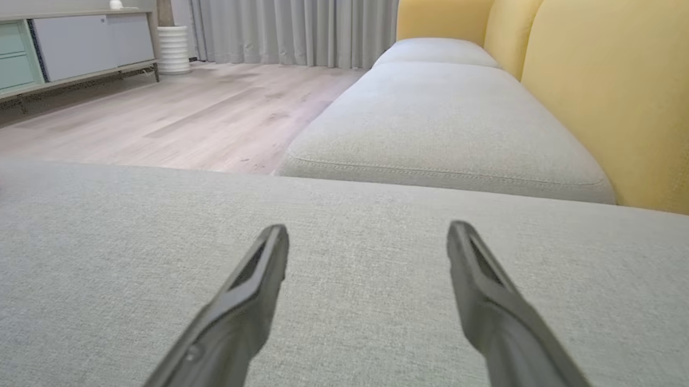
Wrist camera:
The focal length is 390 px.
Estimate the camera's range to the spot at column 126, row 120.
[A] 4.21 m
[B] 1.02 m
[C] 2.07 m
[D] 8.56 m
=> C
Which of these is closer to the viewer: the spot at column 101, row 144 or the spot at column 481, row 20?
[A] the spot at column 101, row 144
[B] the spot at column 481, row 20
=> A
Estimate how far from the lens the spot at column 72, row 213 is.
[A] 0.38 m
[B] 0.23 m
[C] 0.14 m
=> A
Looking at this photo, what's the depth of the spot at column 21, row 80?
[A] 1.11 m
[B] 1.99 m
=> B
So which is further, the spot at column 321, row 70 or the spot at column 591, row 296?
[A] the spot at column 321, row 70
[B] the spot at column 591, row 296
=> A
